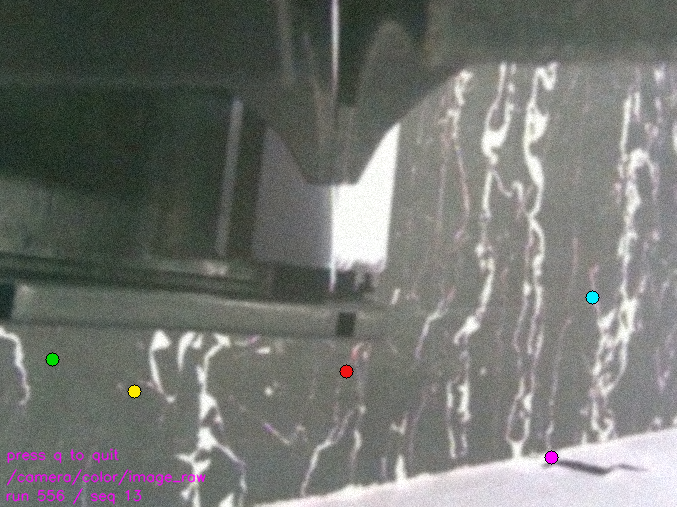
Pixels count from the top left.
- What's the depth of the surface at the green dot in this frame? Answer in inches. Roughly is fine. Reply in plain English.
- The camera is 8 inches from the surface at the green dot.
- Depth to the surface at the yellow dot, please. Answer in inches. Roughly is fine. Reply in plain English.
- Its depth is about 9 inches.
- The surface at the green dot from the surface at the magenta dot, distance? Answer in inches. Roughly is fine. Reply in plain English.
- ~13 inches
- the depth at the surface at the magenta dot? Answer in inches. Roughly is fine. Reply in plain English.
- It's about 16 inches away.
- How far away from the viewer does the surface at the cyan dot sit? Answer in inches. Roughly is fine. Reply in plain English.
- About 17 inches.
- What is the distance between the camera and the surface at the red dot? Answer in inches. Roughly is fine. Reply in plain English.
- 11 inches, roughly.
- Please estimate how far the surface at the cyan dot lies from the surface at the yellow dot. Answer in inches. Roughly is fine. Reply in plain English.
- 13 inches
